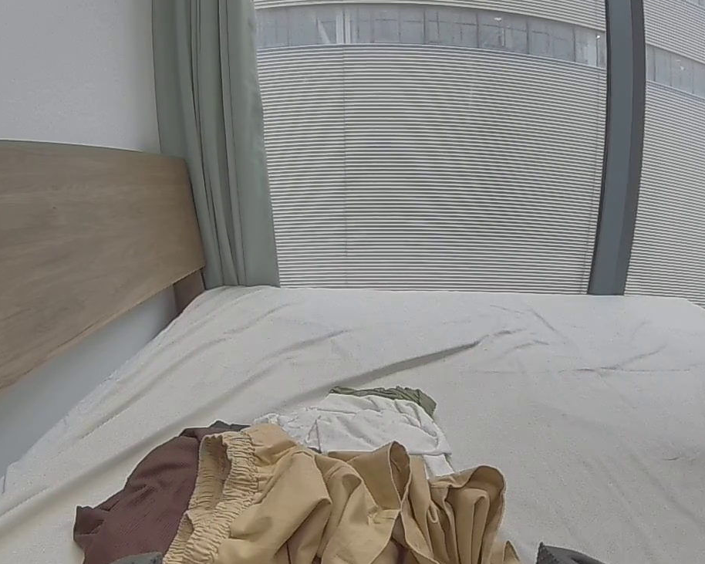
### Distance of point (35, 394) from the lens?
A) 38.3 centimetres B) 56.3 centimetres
B

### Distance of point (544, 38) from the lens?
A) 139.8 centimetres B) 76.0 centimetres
A

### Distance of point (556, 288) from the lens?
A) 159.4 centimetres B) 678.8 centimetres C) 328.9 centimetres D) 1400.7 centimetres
A

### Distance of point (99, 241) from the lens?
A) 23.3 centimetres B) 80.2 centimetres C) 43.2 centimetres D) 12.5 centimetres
B

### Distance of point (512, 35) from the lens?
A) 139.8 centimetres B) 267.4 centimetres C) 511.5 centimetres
A

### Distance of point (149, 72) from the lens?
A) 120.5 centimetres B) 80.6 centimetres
A

